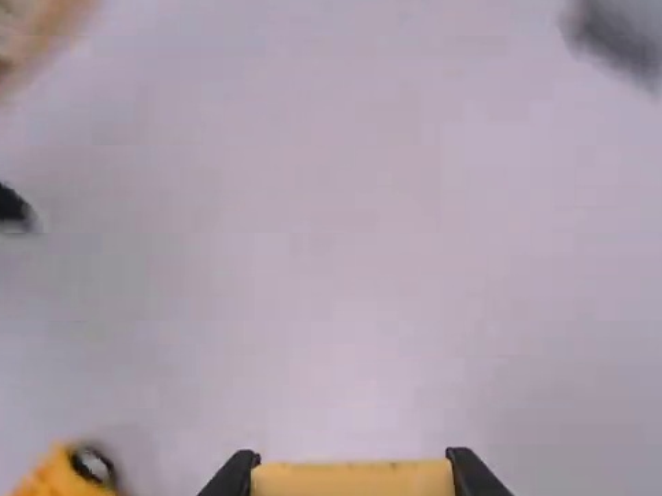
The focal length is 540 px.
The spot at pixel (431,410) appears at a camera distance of 26.4 centimeters.
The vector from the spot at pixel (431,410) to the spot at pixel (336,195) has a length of 13.3 centimeters.
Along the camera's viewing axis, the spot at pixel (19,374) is 33.7 centimeters out.
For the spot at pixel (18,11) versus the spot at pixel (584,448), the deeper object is the spot at pixel (18,11).
